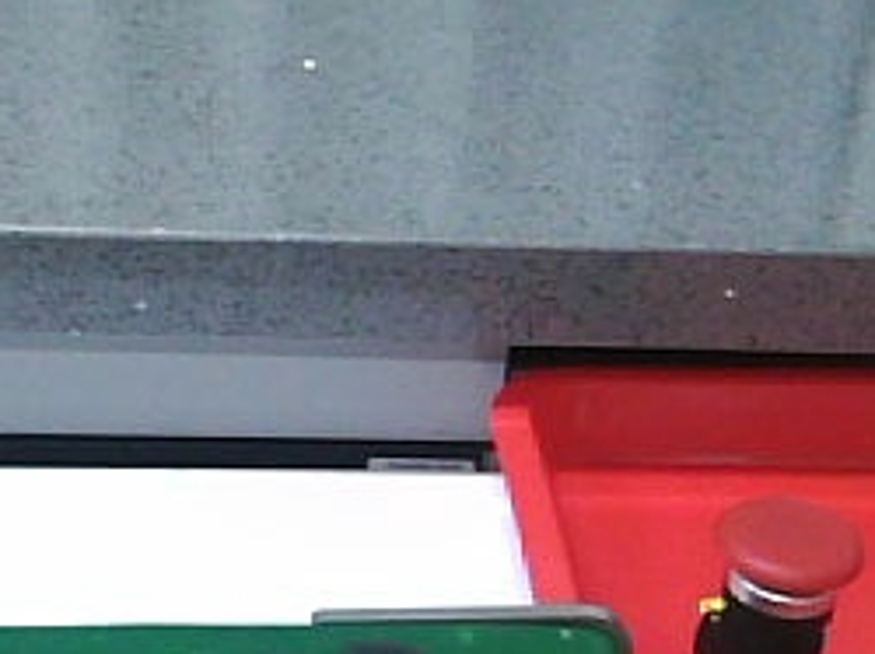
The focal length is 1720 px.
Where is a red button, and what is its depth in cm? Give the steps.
Location: (789, 543)
Opposite edges: (722, 547), (862, 547)
Size in pixels = 862 − 722 = 140 px
Physical size ≈ 3.6 cm
Depth = focal length × physical size ÷ size in pixels = 1720 × 3.6 ÷ 140 = 44.2 cm
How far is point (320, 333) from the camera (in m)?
0.582
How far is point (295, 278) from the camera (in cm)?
57.0
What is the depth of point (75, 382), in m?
0.600
